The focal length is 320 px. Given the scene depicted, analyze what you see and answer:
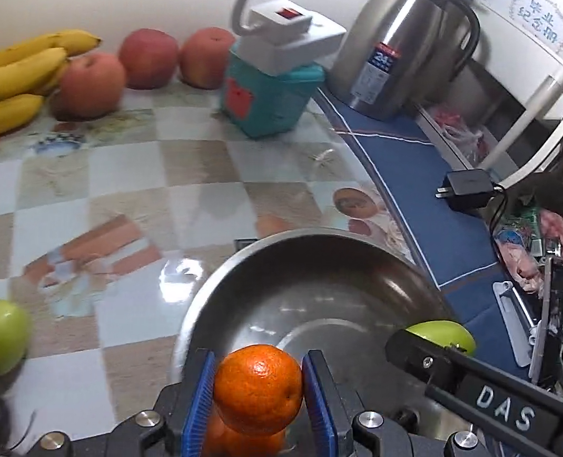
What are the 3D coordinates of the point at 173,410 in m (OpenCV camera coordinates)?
(-0.029, 0.048, 0.073)

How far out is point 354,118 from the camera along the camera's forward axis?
44.7 cm

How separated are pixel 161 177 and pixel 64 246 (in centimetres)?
10.2

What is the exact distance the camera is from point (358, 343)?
23.6 cm

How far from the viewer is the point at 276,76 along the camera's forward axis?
27.3cm

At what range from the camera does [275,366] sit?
10.7 cm

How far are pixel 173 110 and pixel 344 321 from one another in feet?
0.905

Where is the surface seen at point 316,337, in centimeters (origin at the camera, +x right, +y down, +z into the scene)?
(2.6, 7.9, 22.7)

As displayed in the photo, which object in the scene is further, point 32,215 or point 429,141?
point 429,141

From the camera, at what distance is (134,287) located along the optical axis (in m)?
0.202

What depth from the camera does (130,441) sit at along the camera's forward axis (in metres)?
0.057

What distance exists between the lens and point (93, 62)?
25.1cm

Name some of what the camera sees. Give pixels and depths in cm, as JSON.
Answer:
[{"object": "teal box", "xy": [270, 96], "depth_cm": 29.4}, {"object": "orange tangerine", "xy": [258, 388], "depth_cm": 10.0}, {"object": "steel kettle", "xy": [401, 55], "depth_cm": 39.2}, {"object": "steel bowl", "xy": [333, 270], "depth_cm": 25.5}]

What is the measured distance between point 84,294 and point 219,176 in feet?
0.507

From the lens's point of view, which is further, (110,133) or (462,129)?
(462,129)

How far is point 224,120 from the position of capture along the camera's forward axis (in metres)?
0.341

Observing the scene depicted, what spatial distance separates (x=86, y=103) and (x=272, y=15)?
0.192 metres

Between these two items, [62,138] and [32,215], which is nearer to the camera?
[32,215]
